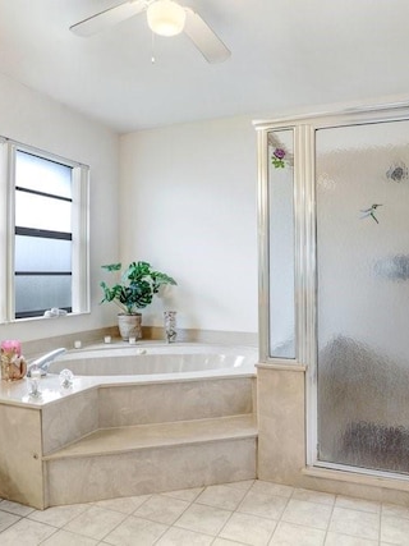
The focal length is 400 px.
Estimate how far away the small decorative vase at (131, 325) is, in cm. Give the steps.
Edge pixels: (126, 313), (126, 341)
Physical size: about 24.7 cm
Size in pixels = 341 - 313 = 28 px
Depth = focal length * physical size / size in pixels = 400 * 24.7 / 28 = 352.9 cm
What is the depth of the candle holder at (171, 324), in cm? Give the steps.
Edge pixels: (170, 310), (171, 342)
Physical size: about 29.0 cm
Size in pixels = sqrt((171 - 170)^2 + (342 - 310)^2) = 32 px
Depth = focal length * physical size / size in pixels = 400 * 29.0 / 32 = 362.5 cm
